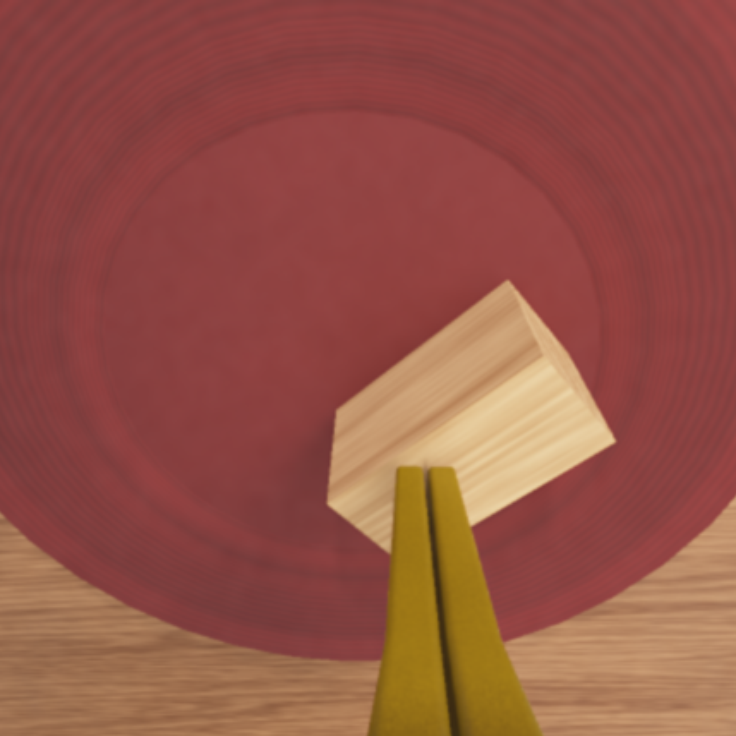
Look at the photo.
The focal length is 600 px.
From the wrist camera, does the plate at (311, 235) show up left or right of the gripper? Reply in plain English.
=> To reach the plate at (311, 235), the hand has to go left.
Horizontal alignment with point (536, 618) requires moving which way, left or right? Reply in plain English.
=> The side of the gripper that point (536, 618) is on is the right.
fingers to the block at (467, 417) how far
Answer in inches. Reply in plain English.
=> The gap between the jaw tips and the block at (467, 417) is about 0.8 in.
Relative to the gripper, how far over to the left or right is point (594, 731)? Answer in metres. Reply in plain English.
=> The lateral offset of point (594, 731) from the gripper fingertips is 0.094 m right.
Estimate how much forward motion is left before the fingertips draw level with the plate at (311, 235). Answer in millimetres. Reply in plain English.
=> Only counting the approach direction, the plate at (311, 235) is forward of the fingertip plane by 42 mm.
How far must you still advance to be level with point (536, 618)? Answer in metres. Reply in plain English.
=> Along the tool axis, point (536, 618) sits beyond the tool tip by 0.034 m.
